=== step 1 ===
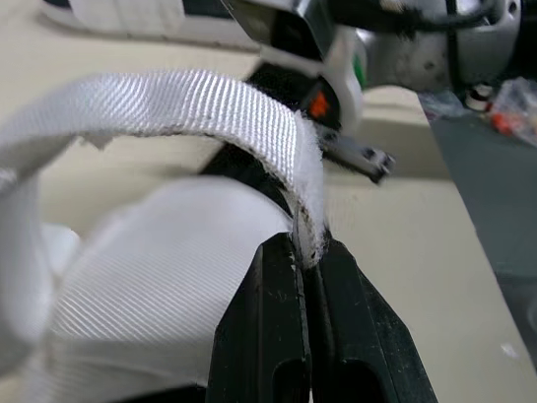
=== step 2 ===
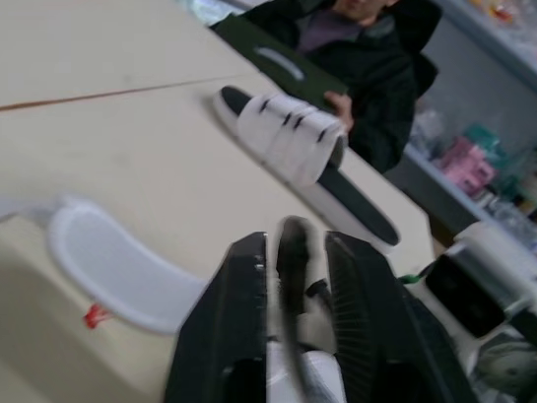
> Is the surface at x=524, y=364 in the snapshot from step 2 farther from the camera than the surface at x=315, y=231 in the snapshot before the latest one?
Yes
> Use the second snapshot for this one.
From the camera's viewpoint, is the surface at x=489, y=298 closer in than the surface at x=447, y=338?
No
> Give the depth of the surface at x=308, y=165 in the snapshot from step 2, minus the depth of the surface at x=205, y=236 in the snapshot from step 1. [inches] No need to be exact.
11
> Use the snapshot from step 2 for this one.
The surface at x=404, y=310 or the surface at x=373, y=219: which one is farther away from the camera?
surface at x=373, y=219
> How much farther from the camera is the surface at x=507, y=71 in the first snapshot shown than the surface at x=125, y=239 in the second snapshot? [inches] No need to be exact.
3
